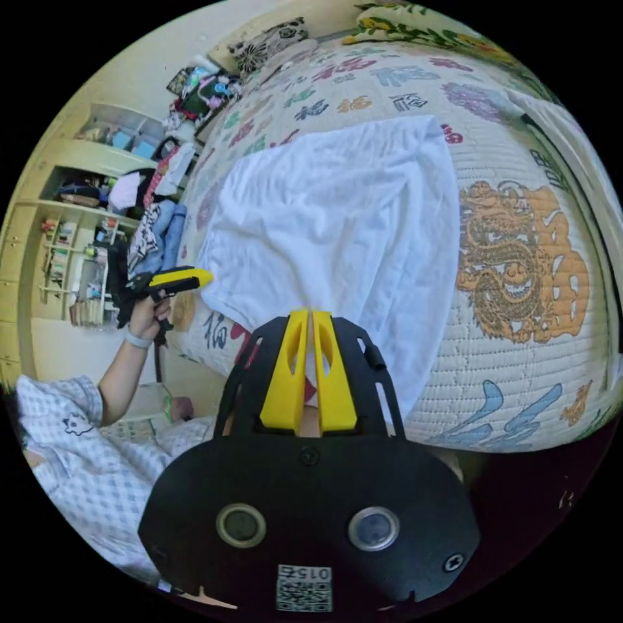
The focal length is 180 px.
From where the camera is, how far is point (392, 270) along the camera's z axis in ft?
0.48

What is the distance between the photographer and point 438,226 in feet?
0.41

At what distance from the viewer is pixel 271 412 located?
0.06 metres

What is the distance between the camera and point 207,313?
332mm

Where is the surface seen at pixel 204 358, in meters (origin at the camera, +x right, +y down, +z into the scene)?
(-0.226, 0.093, 0.348)

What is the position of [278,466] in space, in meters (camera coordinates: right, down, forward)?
(-0.009, 0.043, 0.041)

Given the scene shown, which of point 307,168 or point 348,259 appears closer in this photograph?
point 348,259

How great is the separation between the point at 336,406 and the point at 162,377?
3092 millimetres

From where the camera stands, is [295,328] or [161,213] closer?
[295,328]

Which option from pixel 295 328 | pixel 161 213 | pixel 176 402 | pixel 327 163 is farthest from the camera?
pixel 176 402

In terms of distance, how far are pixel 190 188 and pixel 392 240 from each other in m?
0.81

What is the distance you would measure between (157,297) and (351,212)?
30.5cm

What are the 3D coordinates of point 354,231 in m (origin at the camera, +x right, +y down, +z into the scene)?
(0.045, -0.084, 0.169)

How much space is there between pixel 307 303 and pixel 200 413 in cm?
174.0

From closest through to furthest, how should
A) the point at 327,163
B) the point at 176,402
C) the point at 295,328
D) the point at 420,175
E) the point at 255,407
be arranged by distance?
the point at 255,407 → the point at 295,328 → the point at 420,175 → the point at 327,163 → the point at 176,402

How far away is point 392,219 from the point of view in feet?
0.49

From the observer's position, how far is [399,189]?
0.14 metres

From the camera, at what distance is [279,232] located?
0.22 m

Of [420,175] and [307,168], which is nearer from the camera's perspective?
[420,175]

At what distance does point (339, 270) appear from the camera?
0.18 meters

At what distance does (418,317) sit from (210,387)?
4.972 ft

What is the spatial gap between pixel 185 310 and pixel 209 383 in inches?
43.47

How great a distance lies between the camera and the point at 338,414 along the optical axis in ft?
0.20
